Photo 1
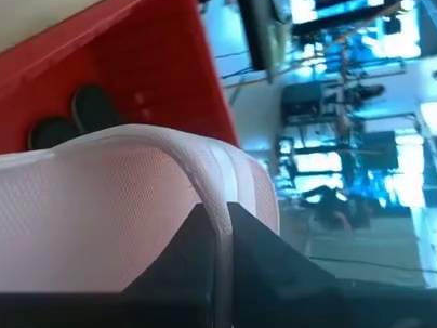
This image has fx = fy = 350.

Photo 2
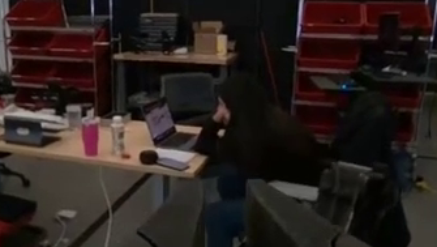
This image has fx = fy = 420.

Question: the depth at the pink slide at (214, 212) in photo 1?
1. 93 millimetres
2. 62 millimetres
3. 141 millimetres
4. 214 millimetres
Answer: 1

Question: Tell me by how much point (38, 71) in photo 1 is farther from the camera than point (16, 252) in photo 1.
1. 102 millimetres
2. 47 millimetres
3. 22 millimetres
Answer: 1

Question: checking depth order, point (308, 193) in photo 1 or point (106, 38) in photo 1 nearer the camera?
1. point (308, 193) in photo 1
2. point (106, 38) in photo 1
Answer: 2

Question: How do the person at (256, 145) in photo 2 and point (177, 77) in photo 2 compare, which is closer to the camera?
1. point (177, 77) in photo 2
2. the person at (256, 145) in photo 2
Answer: 2

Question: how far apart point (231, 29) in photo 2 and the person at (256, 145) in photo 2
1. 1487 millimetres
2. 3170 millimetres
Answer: 2

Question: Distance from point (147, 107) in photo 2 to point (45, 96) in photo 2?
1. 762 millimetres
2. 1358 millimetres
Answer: 1

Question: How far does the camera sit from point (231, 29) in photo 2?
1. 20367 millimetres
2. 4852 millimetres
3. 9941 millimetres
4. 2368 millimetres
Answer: 2

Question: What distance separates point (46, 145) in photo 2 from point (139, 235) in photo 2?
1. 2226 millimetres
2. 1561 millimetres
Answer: 1

